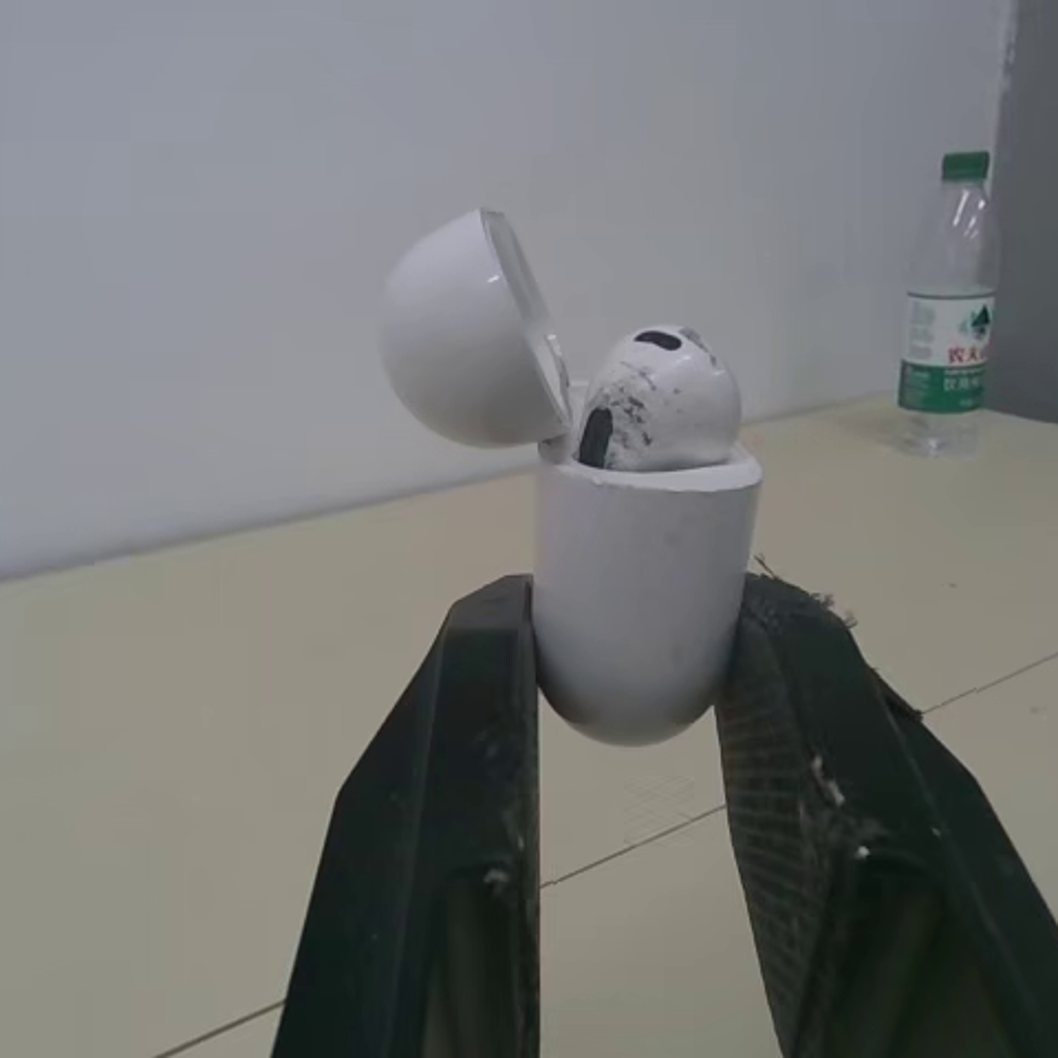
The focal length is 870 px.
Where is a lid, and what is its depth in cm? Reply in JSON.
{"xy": [472, 358], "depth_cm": 7.0}
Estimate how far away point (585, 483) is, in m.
0.08
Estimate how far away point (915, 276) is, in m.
0.65
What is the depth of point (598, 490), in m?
0.07
